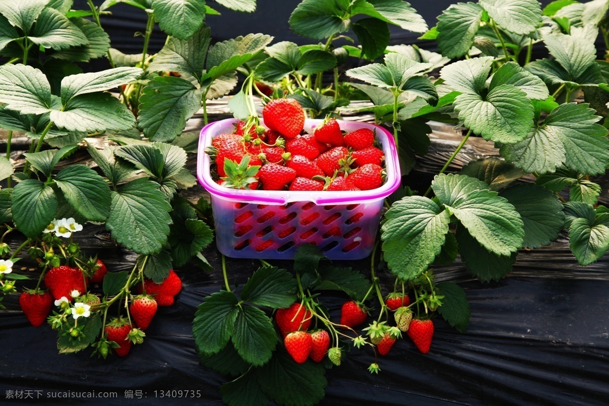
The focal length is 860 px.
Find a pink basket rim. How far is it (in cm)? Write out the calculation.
Position in the image: (301, 195)
Edges: (197, 173), (399, 173)
Apparent size = 399 − 197 = 202 px
True size ≈ 18.7 cm
Distance from the camera = focal length × true size ÷ apparent size = 860 × 18.7 ÷ 202 = 79.6 cm
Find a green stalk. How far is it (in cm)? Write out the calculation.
Position in the image: (451, 158)
Edges: (424, 197), (471, 130)
Apparent size = √((471 − 424)² + (197 − 130)²) = 82 px
True size ≈ 8.1 cm
Distance from the camera = focal length × true size ÷ apparent size = 860 × 8.1 ÷ 82 = 85.0 cm
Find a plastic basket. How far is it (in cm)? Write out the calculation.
Position in the image: (295, 210)
Edges: (213, 210), (381, 208)
Apparent size = √((381 − 213)² + (210 − 208)²) = 168 px
True size ≈ 16.2 cm
Distance from the camera = focal length × true size ÷ apparent size = 860 × 16.2 ÷ 168 = 82.9 cm
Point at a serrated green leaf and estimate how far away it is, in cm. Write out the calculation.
Position in the image: (413, 235)
Edges: (399, 277), (426, 198)
Apparent size = √((426 − 399)² + (277 − 198)²) = 83 px
True size ≈ 7.4 cm
Distance from the camera = focal length × true size ÷ apparent size = 860 × 7.4 ÷ 83 = 76.7 cm
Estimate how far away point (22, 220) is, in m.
0.750
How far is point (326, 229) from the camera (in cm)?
83.4
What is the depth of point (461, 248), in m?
0.835
